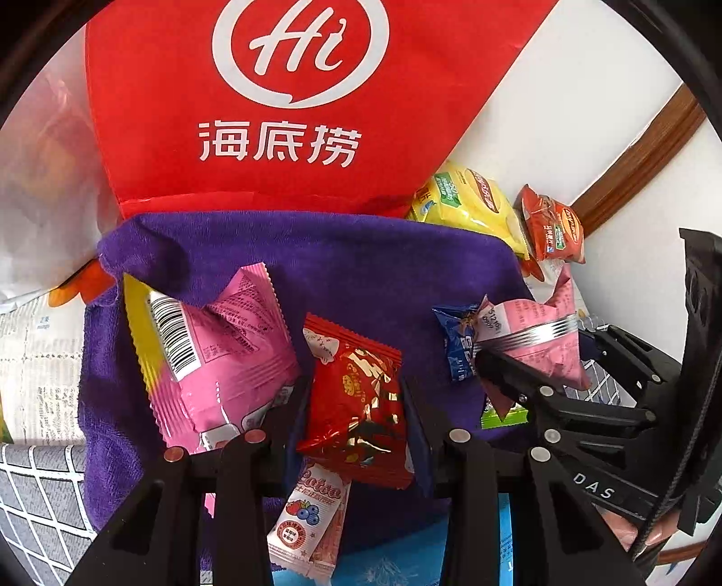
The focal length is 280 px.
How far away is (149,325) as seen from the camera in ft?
0.279

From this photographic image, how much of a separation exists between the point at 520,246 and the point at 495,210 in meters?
0.059

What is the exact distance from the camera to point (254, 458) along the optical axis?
0.066m

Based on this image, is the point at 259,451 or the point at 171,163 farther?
the point at 171,163

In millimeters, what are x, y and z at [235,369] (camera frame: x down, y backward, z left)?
(21, -94, 44)

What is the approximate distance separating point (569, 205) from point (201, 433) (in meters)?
0.657

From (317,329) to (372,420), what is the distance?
0.141 feet

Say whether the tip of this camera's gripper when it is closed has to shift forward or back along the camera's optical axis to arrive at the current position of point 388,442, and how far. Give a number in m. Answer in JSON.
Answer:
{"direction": "back", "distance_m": 0.036}

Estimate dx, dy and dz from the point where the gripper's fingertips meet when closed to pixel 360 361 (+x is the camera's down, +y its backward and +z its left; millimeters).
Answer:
(-16, 21, -2)

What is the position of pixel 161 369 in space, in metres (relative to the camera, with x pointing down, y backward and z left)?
(0.021, -0.084, 0.073)

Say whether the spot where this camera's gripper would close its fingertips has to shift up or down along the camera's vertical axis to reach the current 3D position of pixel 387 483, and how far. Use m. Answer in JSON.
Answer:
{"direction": "down", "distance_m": 0.038}

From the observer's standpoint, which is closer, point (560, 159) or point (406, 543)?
point (406, 543)

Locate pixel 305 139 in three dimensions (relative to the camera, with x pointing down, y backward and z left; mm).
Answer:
(-99, -136, 29)

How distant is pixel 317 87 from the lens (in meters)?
0.107

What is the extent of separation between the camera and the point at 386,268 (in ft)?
0.713

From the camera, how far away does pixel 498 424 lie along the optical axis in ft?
0.615

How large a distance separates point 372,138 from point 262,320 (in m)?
0.122

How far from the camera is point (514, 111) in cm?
22.4

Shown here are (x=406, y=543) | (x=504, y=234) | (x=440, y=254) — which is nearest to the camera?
(x=406, y=543)

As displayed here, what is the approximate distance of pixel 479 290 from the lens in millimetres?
238

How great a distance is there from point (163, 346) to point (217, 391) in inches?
1.11

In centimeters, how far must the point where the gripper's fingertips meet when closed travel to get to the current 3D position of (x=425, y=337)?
9.2

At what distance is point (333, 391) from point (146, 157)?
0.165 metres

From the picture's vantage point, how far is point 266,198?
16.7 centimetres

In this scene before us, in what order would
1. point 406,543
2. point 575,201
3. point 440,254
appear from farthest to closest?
1. point 575,201
2. point 440,254
3. point 406,543

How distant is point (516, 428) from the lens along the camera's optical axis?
18.9 cm

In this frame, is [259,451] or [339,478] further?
[339,478]
